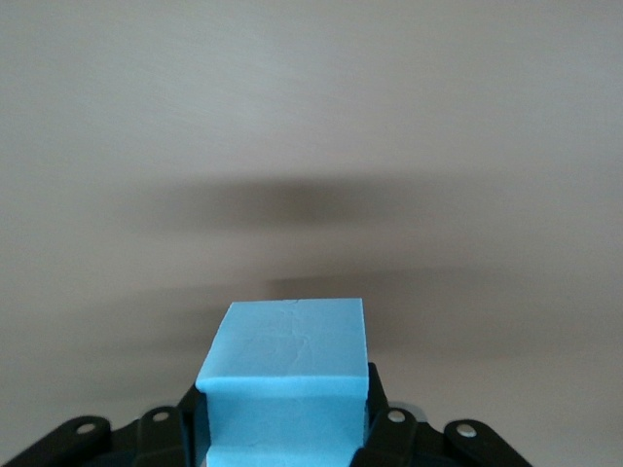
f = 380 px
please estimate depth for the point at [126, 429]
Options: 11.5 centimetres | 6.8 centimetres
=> 11.5 centimetres
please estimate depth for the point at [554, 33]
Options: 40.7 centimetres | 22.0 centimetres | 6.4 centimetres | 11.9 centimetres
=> 22.0 centimetres
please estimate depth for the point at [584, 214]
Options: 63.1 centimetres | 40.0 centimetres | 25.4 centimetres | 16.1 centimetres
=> 25.4 centimetres
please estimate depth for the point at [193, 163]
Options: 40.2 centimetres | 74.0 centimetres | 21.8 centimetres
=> 21.8 centimetres
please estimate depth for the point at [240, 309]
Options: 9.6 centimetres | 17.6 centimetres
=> 17.6 centimetres
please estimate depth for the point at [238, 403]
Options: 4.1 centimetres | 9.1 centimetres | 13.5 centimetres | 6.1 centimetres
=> 13.5 centimetres
